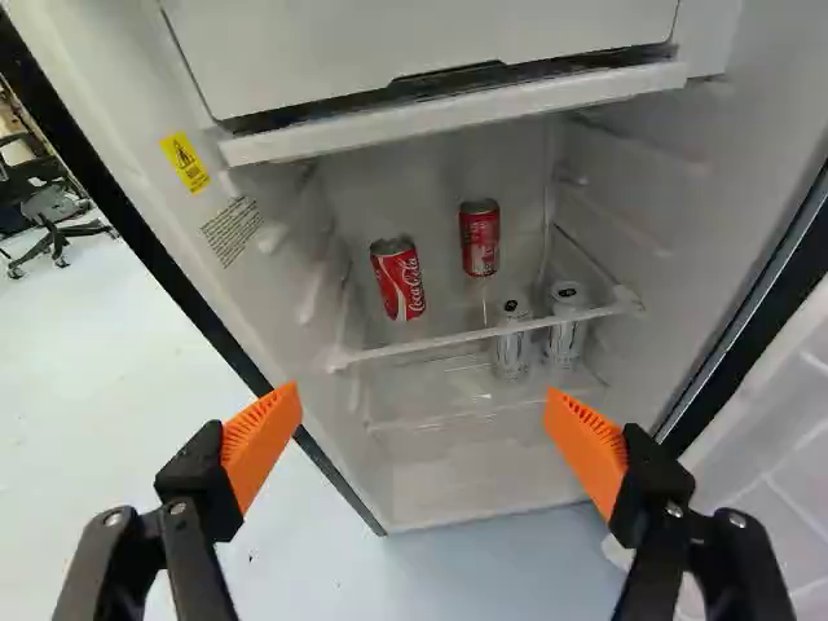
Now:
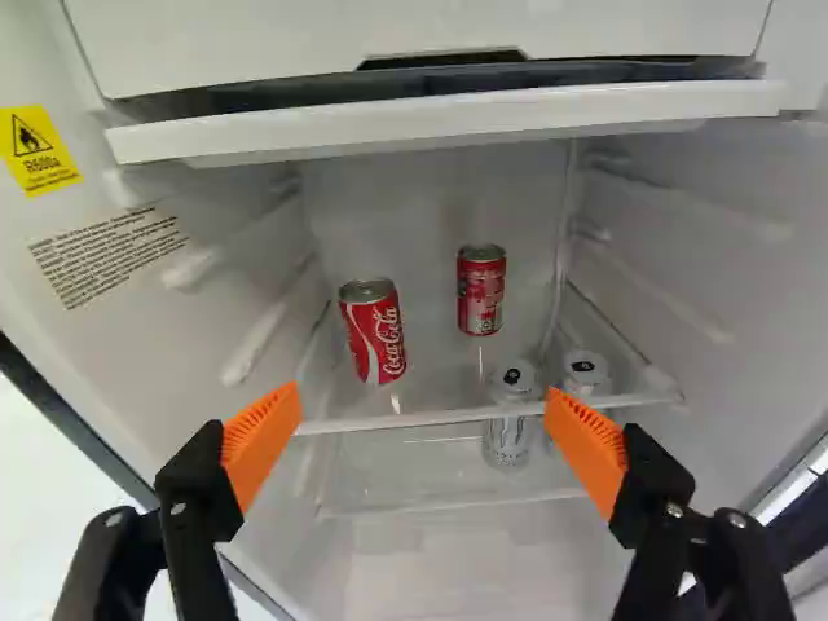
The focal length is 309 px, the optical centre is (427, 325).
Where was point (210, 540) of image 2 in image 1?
on the gripper
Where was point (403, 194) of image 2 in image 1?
[406, 159]
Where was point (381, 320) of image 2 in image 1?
[405, 267]
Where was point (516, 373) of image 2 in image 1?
[514, 303]
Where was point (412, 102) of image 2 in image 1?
[427, 106]
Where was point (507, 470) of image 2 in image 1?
[512, 382]
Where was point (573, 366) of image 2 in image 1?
[560, 293]
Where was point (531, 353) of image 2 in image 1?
[525, 287]
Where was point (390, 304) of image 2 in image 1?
[411, 254]
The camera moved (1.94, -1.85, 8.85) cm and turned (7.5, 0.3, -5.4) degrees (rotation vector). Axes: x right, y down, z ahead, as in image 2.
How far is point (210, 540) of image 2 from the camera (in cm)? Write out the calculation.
In image 1: it moves with the camera, so can't triangulate
Estimated depth ≈ 9.2 cm
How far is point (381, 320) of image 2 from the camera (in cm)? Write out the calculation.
In image 1: (405, 267)
Lens distortion: small
Without the rotation = (405, 267) rotated by (-7.5, -0.3, 5.4) degrees = (407, 306)
Shift in x = 407 − 381 = 26 px
Pixels from centre = 407 − 427 = -20 px
Depth = (focal length × move right − pixels from centre × move ahead) ÷ shift = (309 × 1.94 − (-20) × 8.85) ÷ 26 = (599.46 − (-177)) ÷ 26 = 776.46 ÷ 26 = 29.9 cm
